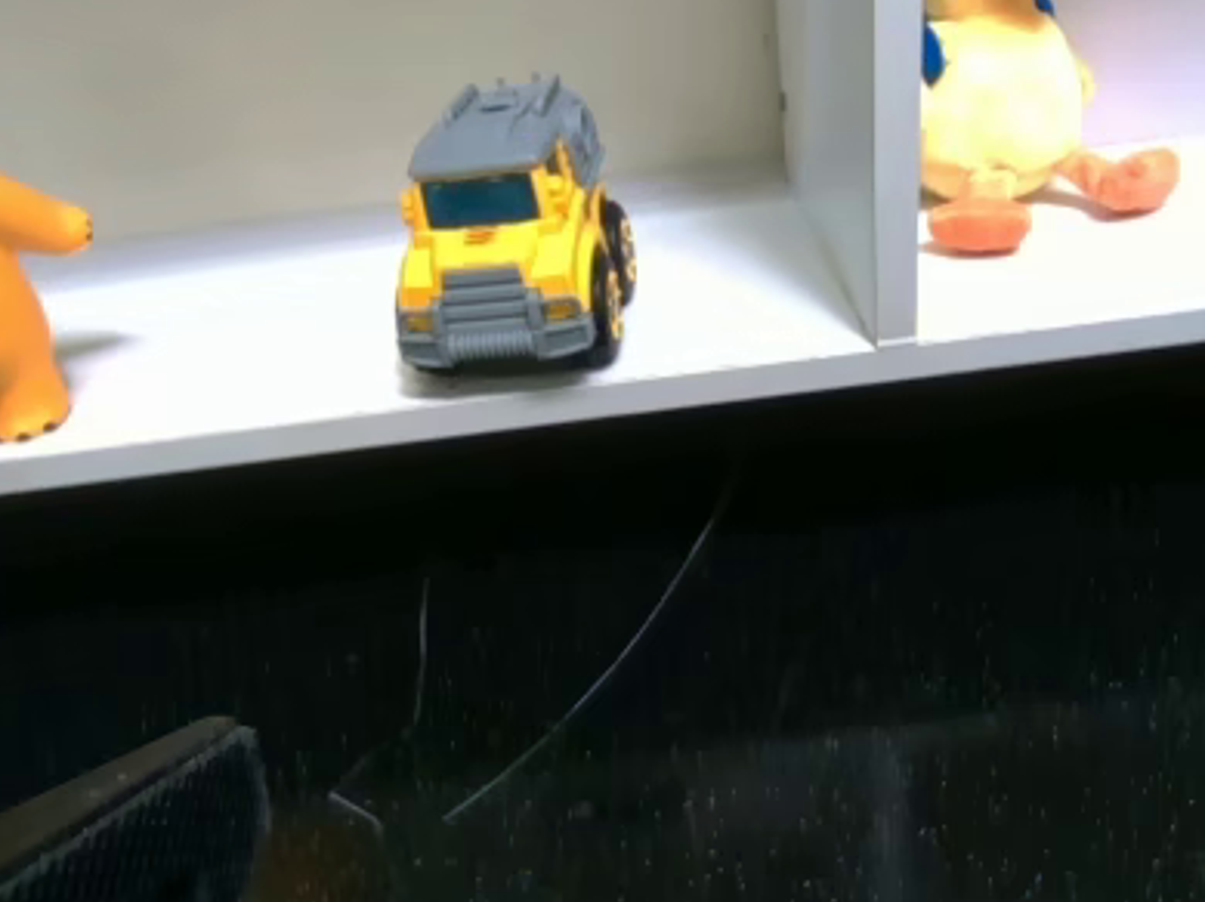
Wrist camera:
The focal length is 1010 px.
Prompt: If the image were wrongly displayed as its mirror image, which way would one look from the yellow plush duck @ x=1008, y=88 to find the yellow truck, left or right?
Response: right

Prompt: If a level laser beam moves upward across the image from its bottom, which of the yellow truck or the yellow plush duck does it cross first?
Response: the yellow truck

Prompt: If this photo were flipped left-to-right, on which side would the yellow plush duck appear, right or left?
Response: left

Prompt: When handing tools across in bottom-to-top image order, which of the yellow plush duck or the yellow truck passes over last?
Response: the yellow plush duck

